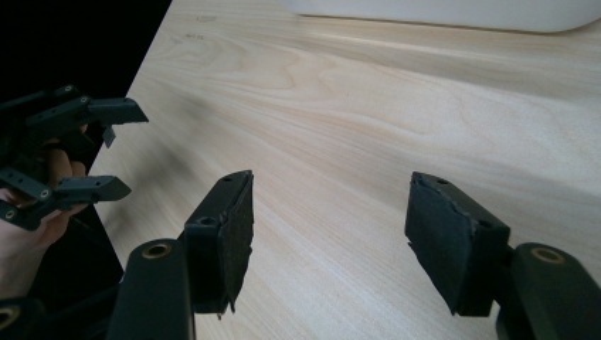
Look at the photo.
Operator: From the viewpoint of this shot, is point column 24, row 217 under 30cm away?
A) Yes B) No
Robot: A
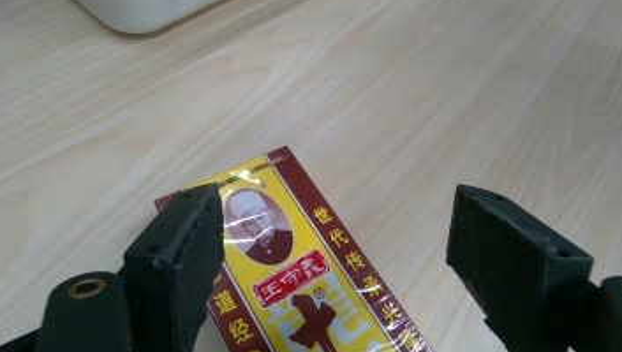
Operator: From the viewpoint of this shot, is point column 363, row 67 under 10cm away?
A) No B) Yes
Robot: A
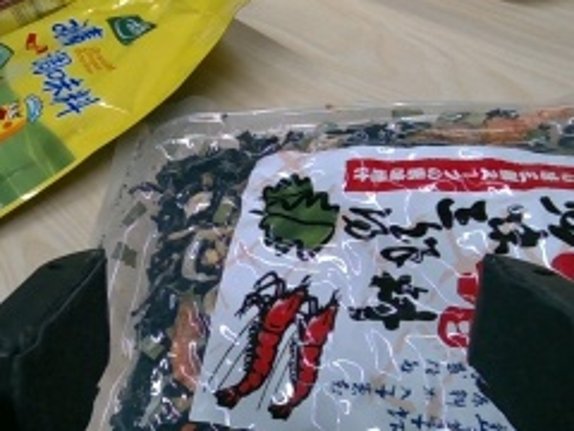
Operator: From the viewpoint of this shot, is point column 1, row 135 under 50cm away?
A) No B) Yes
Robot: B
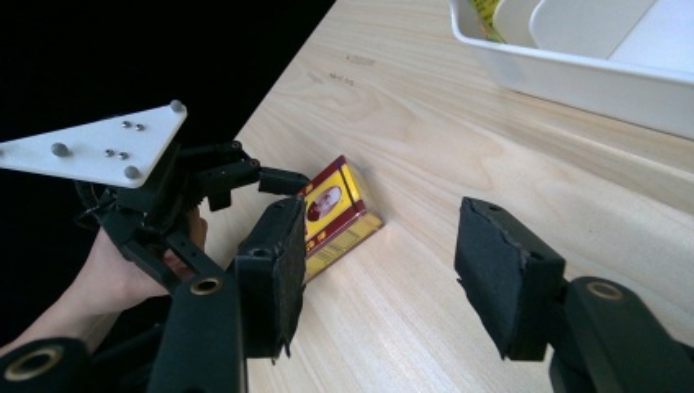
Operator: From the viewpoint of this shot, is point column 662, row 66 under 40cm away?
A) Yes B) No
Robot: A
